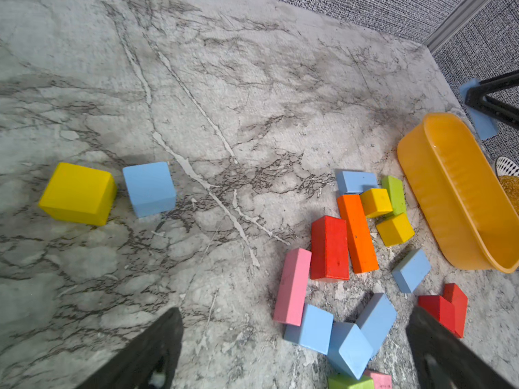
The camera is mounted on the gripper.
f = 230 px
Measured left/right from the fingertips, the red block at pixel column 328, row 267 sits 0.035 meters to the right.
Projected onto the approach axis, the distance from the fingertips to the yellow cube at pixel column 78, row 196 comes to 0.068 meters.
The fingertips would draw even with the red block at pixel column 328, row 267 after a forward move of 0.099 meters.
